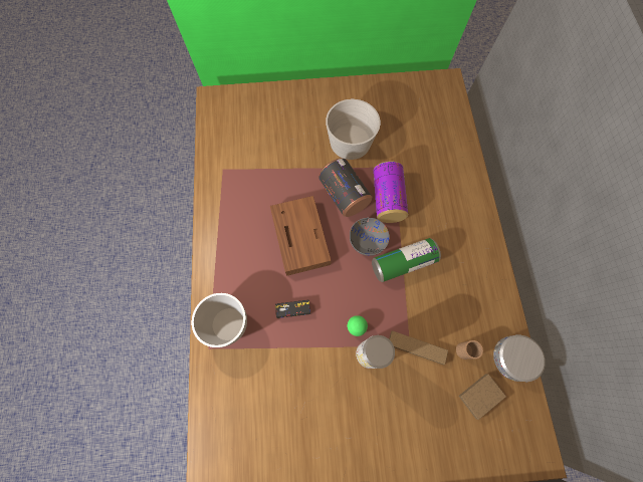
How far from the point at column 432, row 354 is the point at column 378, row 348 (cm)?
17.1 centimeters

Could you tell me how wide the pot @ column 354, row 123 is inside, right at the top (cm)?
11.3 centimeters

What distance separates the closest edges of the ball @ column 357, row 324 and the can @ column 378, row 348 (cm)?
1.2 centimeters

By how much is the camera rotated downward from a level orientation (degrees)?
71 degrees

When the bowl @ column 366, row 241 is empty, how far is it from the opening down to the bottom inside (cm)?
3.2 centimeters

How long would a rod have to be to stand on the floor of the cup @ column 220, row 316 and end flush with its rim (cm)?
7.5 centimeters

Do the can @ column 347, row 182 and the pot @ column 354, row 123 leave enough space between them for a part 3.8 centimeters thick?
no

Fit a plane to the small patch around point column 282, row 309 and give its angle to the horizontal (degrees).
0 degrees

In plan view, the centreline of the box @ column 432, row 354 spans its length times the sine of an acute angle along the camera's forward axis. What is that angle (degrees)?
19 degrees

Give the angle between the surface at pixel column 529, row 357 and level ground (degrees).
0 degrees

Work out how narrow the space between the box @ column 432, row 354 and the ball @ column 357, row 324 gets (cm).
4.9 centimeters

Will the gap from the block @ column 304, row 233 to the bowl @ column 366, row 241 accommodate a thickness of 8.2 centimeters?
no

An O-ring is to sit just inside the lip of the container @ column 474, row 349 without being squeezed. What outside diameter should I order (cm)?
2.8 centimeters

